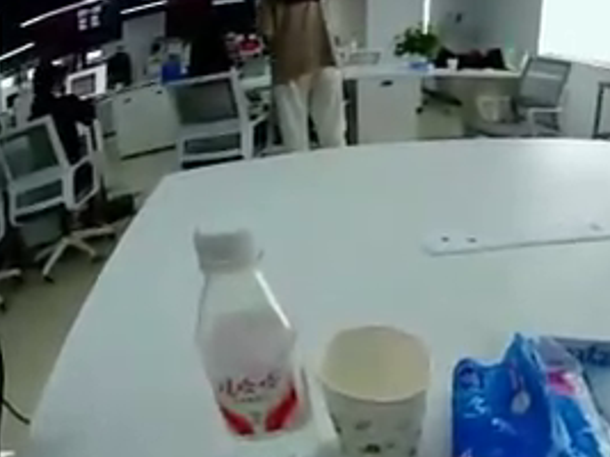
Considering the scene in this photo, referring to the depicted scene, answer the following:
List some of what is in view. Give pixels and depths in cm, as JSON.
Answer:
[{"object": "blue packet", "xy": [535, 430], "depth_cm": 24.0}]

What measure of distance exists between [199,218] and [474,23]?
595.7cm

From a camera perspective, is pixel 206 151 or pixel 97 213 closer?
pixel 206 151

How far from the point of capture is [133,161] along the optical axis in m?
5.176

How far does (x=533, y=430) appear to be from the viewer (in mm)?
242

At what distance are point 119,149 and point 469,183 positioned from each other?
17.296ft

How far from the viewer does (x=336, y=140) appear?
2.744 metres

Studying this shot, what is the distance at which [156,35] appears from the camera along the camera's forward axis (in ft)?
19.983

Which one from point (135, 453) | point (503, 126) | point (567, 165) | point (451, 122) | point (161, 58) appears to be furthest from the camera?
point (161, 58)

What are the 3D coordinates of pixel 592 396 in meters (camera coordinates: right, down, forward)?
(0.208, 0.120, 0.291)

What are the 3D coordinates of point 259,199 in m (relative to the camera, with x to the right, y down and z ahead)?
(-0.079, -0.050, 0.826)

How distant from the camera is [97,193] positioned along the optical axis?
3.065 m

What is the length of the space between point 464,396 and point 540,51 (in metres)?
4.898

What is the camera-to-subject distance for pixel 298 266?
57.2cm

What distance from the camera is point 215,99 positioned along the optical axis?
2.600 metres

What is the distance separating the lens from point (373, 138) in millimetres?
3262

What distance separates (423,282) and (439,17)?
23.825 ft

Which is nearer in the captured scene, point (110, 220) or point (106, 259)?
point (106, 259)
